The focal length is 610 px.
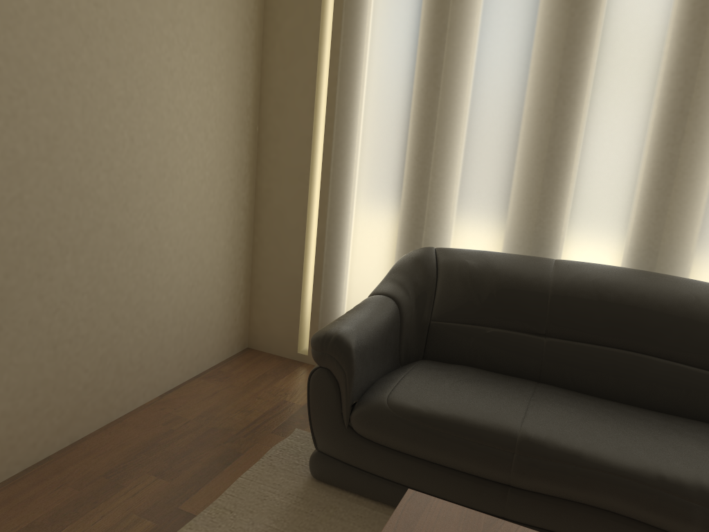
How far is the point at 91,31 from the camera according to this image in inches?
91.9

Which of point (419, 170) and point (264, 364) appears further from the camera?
point (264, 364)

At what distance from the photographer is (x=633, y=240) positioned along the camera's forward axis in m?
2.79

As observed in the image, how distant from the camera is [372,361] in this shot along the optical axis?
248 centimetres

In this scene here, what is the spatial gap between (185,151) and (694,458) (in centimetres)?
245

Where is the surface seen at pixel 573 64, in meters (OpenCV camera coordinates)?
(0.98, -0.90, 2.75)

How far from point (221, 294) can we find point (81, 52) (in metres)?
1.51

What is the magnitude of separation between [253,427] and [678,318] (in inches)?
74.5

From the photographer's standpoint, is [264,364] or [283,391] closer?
[283,391]

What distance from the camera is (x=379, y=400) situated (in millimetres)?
2334

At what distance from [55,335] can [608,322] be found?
2220 millimetres

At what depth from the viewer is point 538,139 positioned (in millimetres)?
2870

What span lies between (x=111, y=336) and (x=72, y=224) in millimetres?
567

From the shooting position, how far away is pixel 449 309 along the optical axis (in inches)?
109

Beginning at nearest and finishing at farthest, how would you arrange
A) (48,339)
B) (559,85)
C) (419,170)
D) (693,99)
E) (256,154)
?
(48,339), (693,99), (559,85), (419,170), (256,154)

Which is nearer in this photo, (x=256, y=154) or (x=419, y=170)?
(x=419, y=170)

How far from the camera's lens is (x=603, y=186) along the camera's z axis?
2793 mm

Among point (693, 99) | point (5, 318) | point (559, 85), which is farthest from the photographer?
point (559, 85)

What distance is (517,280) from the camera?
2657mm

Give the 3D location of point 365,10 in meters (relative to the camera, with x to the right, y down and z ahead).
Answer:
(0.06, -1.28, 3.09)

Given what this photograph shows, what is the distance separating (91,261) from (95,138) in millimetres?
502

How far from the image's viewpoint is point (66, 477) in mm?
2387

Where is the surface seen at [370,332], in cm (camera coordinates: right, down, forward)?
(7, 27, 249)
